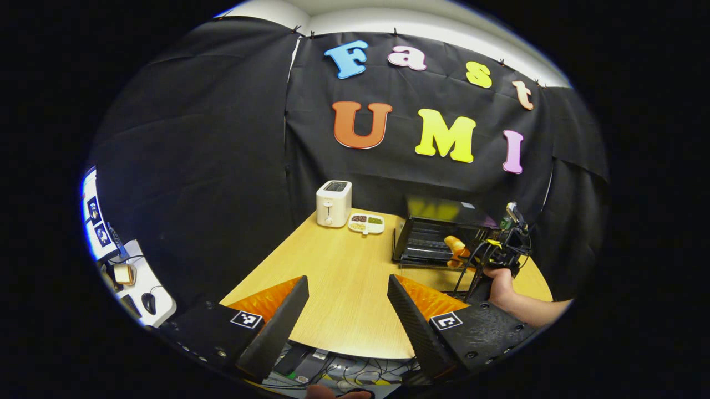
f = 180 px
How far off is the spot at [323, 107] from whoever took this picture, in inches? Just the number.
29.9
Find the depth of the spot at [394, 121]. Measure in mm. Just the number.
756
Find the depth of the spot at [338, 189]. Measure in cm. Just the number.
67.2
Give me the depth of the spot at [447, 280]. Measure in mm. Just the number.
422
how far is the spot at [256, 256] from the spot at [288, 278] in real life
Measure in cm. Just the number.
51.7
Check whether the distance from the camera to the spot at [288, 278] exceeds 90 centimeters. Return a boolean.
false
